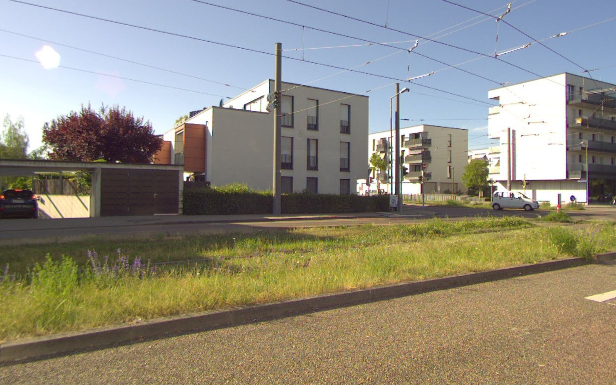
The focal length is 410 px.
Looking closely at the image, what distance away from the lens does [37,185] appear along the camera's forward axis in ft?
91.0

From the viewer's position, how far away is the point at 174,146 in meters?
29.0

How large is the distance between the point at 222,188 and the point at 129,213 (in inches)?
202

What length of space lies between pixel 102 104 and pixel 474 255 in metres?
25.7

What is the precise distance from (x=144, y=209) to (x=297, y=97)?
14452mm

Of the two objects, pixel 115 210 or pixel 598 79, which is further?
pixel 598 79

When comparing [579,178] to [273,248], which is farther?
[579,178]

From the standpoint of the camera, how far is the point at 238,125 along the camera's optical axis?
27.6 meters

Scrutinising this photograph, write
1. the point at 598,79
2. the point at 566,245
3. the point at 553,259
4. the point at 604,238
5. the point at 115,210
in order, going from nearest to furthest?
the point at 553,259 → the point at 566,245 → the point at 604,238 → the point at 115,210 → the point at 598,79

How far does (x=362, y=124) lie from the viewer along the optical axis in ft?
112

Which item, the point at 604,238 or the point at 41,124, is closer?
the point at 604,238

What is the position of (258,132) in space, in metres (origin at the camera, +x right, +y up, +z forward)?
(-3.50, 4.02, 28.44)

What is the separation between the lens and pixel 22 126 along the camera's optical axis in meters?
49.4

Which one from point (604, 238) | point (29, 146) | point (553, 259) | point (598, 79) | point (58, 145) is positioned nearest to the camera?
point (553, 259)

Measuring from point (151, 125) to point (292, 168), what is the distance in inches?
409

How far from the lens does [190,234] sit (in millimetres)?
12436

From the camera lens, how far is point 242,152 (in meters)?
27.7

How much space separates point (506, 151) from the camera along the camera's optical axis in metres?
60.4

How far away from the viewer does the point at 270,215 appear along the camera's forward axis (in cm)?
2141

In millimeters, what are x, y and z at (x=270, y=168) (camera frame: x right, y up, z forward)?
(-2721, 1656, 29105)

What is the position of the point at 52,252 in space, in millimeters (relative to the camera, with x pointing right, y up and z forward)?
(-5318, -1193, 8259)

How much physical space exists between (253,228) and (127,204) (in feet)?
32.3

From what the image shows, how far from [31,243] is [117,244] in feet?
8.40
